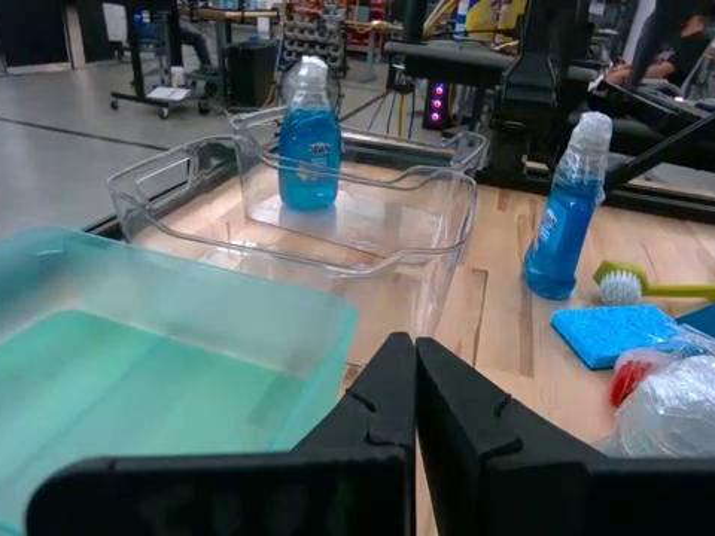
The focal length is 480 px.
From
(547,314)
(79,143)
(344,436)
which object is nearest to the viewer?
(344,436)

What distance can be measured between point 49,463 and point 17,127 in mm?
3663

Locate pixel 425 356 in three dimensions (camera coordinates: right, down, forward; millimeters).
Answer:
(13, 17, 92)

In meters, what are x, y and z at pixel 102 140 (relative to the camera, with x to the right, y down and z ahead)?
(-1.574, -0.785, 3.026)

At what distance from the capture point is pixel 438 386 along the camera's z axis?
3.16 inches

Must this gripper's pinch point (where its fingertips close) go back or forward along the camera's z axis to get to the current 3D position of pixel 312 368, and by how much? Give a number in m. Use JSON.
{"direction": "forward", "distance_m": 0.227}

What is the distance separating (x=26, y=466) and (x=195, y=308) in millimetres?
135

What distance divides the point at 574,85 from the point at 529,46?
0.291 feet

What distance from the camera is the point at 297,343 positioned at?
0.34 m

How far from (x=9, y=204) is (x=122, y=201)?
92.71 inches

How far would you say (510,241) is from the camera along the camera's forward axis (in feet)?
1.79

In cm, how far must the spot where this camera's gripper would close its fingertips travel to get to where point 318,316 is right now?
21.6

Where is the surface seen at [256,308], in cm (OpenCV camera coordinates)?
(-6.9, 2.9, 33.7)

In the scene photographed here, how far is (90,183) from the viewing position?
2530 mm

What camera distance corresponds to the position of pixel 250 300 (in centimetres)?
33.6

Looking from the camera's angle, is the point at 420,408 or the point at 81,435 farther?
the point at 81,435

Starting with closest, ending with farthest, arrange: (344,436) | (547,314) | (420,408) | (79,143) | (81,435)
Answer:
(344,436) → (420,408) → (81,435) → (547,314) → (79,143)

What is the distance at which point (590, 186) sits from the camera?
1.317ft

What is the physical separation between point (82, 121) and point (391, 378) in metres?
3.82

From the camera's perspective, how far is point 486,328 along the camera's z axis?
0.41m

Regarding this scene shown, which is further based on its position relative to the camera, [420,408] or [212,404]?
[212,404]

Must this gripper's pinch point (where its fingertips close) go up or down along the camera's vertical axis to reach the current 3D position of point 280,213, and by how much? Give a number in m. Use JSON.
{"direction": "up", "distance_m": 0.079}

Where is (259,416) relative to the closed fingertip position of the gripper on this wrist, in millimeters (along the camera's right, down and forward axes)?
(-76, 74, 198)

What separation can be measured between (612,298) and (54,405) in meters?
0.46

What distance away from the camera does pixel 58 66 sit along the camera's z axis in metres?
4.20

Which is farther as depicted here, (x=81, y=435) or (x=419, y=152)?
(x=419, y=152)

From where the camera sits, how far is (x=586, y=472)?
36 millimetres
